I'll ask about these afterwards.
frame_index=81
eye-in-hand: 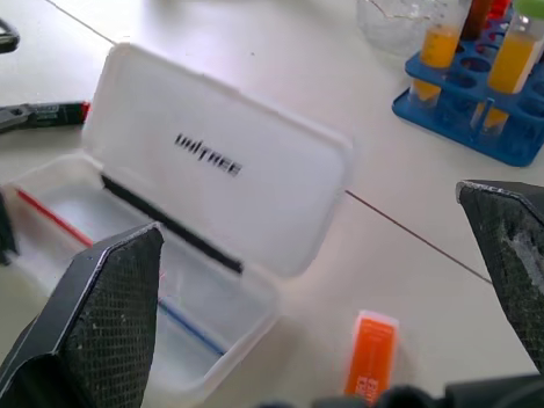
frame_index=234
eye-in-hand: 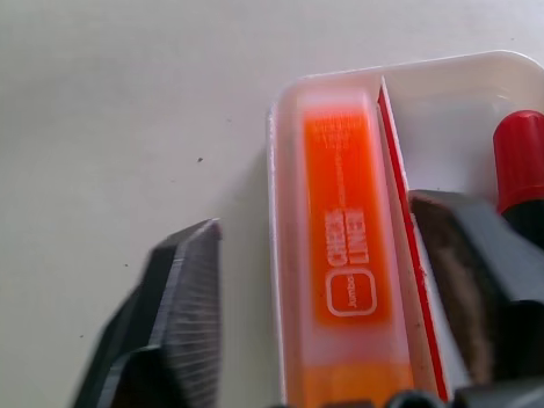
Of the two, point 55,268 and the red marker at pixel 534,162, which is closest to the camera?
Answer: the red marker at pixel 534,162
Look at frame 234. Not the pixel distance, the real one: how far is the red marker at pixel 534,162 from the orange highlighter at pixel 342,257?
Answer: 5.9 cm
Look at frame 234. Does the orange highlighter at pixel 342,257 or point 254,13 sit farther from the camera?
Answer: point 254,13
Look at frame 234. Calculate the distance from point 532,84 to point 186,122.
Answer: 12.2 cm
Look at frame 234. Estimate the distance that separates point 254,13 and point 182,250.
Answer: 14.6 cm
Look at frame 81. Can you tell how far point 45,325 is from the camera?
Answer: 6.5 cm
